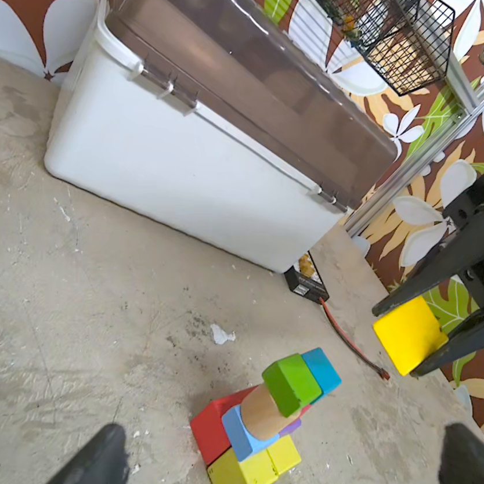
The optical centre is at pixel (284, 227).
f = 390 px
Q1. Write the position of the brown lid relative to the camera as x, y, z, in m, using the axes x right, y down, z forward.
A1. (-0.075, -0.152, 0.306)

